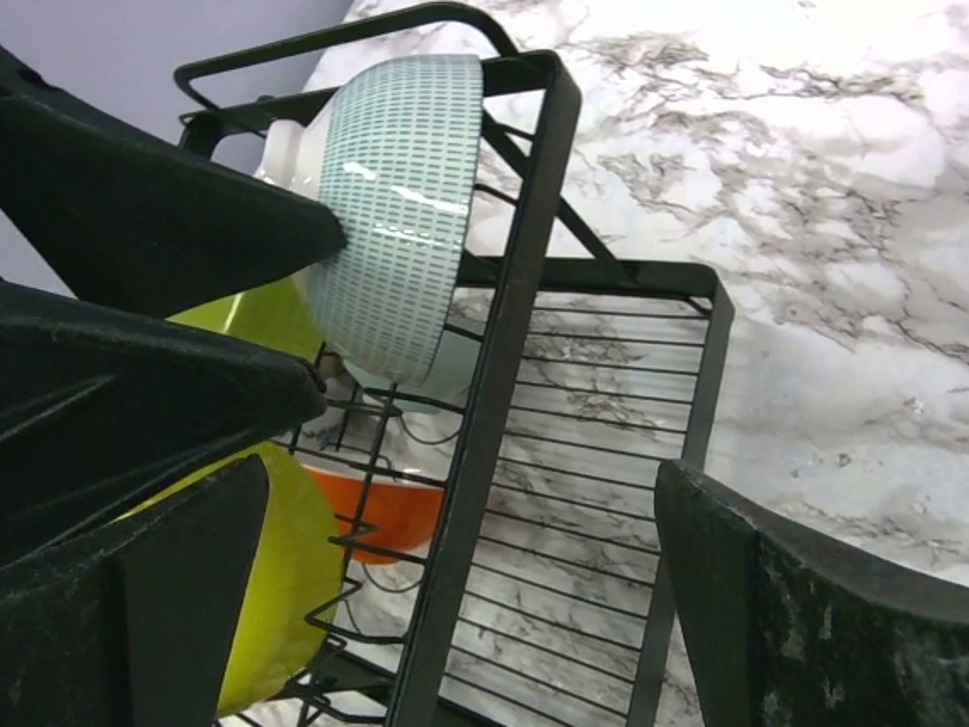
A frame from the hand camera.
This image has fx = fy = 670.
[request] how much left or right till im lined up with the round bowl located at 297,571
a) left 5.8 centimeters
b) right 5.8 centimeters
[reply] a
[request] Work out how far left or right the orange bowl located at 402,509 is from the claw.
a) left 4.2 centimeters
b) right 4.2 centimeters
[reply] a
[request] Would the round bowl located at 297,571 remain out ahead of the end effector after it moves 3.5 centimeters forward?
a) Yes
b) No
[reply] b
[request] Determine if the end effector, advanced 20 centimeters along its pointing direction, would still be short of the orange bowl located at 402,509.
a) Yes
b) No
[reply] b
